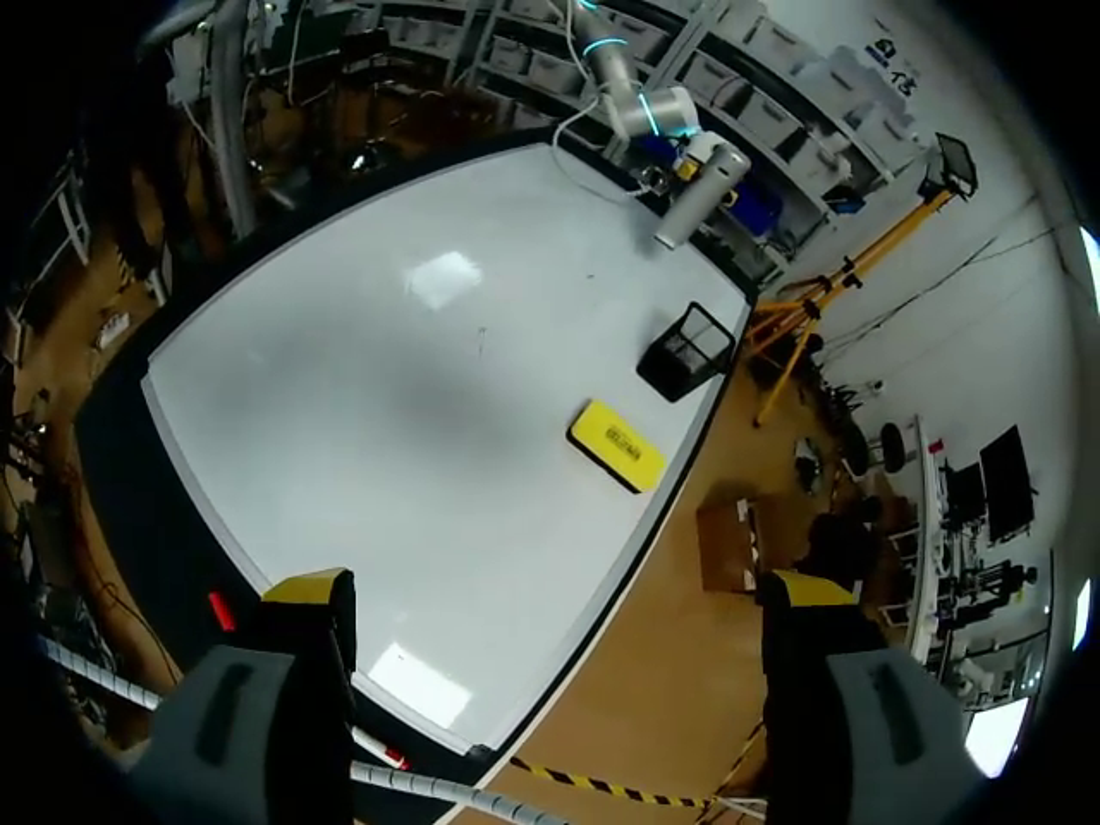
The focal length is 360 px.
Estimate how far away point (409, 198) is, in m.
0.440
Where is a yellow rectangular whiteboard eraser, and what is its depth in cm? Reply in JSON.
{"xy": [602, 433], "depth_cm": 37.8}
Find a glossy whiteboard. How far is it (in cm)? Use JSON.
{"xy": [365, 408], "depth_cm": 32.0}
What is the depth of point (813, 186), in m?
1.161
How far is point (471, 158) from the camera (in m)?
0.530
